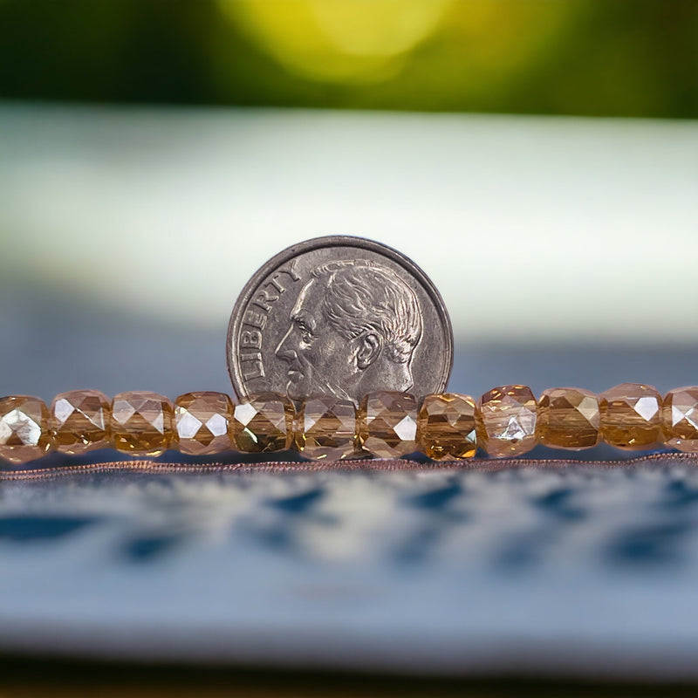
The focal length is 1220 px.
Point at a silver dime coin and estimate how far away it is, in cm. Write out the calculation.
Position in the image: (338, 325)
Opposite edges: (229, 326), (450, 323)
Size in pixels = √((450 − 229)² + (326 − 323)²) = 221 px
True size ≈ 1.8 cm
Distance = focal length × true size / size in pixels = 1220 × 1.8 / 221 = 9.9 cm
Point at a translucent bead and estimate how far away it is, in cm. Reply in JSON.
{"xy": [508, 420], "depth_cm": 9.0}
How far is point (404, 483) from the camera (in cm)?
8.9
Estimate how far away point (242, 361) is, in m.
0.10
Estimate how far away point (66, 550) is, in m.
0.08
